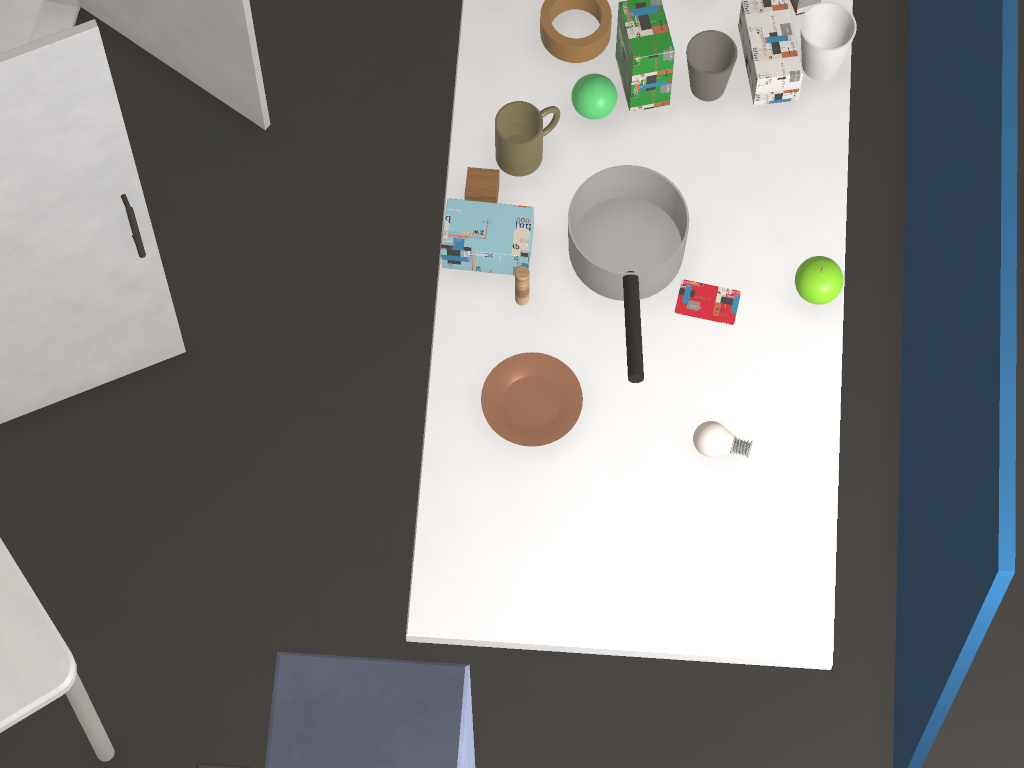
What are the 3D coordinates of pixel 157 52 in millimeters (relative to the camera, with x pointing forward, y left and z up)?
(4990, 607, 567)

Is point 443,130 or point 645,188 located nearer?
point 645,188

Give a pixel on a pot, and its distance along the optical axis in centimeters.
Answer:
(628, 242), 415.9 centimeters

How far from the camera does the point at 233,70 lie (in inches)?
190.01

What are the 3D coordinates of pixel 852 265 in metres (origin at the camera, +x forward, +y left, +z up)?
(4.860, -0.568, 0.198)

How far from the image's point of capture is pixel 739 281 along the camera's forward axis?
413.9 centimetres

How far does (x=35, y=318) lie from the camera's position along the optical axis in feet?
14.670

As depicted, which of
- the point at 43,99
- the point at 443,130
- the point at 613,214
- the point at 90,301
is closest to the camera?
the point at 43,99

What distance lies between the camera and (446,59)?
5013 mm

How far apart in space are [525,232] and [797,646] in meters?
0.694

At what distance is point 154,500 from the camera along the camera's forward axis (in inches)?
185.17

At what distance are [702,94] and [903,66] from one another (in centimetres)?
87.9

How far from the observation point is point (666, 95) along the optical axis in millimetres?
4218

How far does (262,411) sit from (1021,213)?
131.3cm

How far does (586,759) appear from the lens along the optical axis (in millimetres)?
4535

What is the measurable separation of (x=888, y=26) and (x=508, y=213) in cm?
119.6

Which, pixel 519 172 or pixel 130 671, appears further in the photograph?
pixel 130 671

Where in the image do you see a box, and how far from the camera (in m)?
[644,54], 4.098 m

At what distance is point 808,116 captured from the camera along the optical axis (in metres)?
4.240
